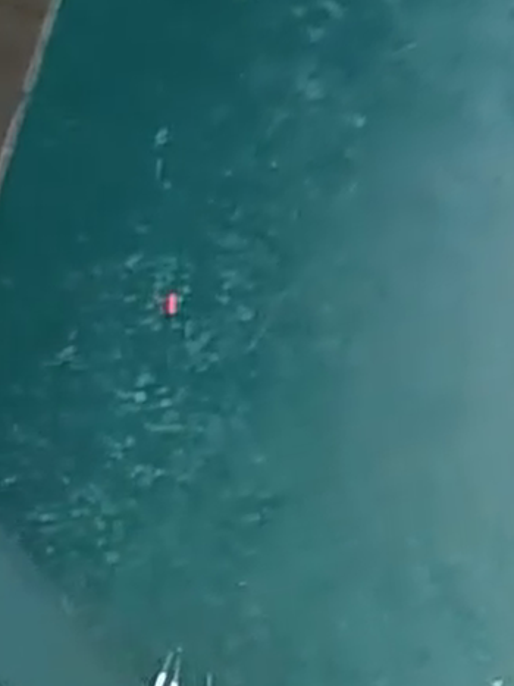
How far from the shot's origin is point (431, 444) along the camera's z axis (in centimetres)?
24.1

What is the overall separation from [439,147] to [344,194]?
2.3 cm

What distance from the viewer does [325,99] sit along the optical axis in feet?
0.871

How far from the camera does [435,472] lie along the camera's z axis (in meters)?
0.239

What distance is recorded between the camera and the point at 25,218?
25.9 cm

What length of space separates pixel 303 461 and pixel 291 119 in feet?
0.251

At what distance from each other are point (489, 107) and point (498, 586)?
0.340 ft

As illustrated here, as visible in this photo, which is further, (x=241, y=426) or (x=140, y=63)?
(x=140, y=63)

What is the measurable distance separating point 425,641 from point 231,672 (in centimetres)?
3.9

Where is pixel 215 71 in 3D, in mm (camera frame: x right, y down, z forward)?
(-9, -59, 268)

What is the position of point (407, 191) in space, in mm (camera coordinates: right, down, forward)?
(32, -32, 257)

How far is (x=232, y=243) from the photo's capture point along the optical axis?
255 millimetres

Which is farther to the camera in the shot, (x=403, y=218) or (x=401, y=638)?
(x=403, y=218)

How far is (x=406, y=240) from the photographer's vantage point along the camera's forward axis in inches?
9.97

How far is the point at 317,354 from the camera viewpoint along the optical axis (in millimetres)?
247

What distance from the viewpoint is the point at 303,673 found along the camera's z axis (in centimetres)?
22.4

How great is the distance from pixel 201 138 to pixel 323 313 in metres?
0.048

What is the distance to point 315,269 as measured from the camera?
0.830 ft

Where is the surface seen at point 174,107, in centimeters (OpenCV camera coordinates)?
(-1.8, -5.1, 26.6)

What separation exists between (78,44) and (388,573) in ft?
0.450
